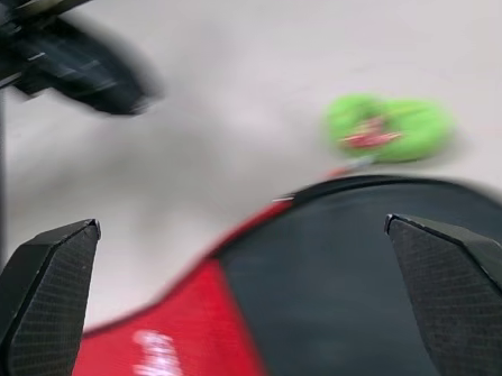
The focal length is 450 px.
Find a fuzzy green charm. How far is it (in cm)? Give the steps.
Position in the image: (370, 126)
Edges: (327, 123), (449, 136)
Apparent size = √((449 − 327)² + (136 − 123)²) = 123 px
Physical size ≈ 7.2 cm
Distance = focal length × physical size ÷ apparent size = 450 × 7.2 ÷ 123 = 26.3 cm
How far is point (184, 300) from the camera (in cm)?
22.3
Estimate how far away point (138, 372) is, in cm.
20.2
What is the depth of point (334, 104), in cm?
30.1
